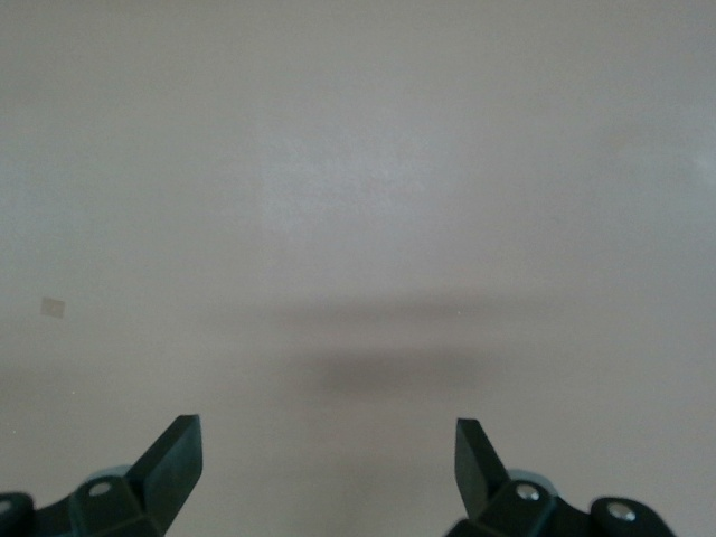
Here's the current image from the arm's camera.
Input: If I'm looking through this camera, how far away is the spot at pixel 427,112?
A: 30.4 inches
B: 21.1 inches
Output: B: 21.1 inches
Input: Measure how far the spot at pixel 189,348 and the spot at pixel 427,112 are from each other.
A: 34.0 inches
B: 16.8 inches
Output: B: 16.8 inches
Input: Where along the depth axis is the spot at pixel 179,448, counting from the camera?
A: 11.2 inches
B: 52.9 inches
C: 24.4 inches
D: 5.2 inches
Output: D: 5.2 inches
Input: What's the depth to the spot at pixel 642,161?
A: 14.0 inches
B: 9.3 inches
C: 21.2 inches
Output: C: 21.2 inches
Input: distance from the spot at pixel 290,144 to the spot at pixel 521,118?
A: 25.9 inches
B: 17.2 inches
C: 7.6 inches
D: 11.4 inches
Output: D: 11.4 inches
Input: What depth would a depth sensor at the camera report for the spot at pixel 290,144?
A: 36.5 inches
B: 21.2 inches
Output: B: 21.2 inches
Input: Along the viewing direction, how far away is the spot at pixel 521,118?
A: 7.7 inches
B: 4.7 inches
C: 21.0 inches
D: 12.8 inches
Output: C: 21.0 inches
Input: How far is the spot at pixel 463,349 from where the picture was taken?
A: 11.3 inches
B: 3.0 inches
C: 22.0 inches
D: 5.8 inches
Output: C: 22.0 inches
